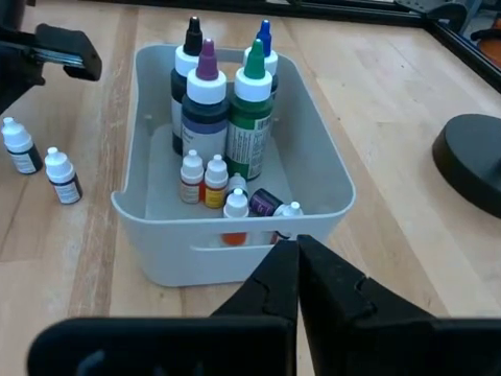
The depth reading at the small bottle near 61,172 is 24.0cm.
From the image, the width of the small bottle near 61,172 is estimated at 1.8cm.
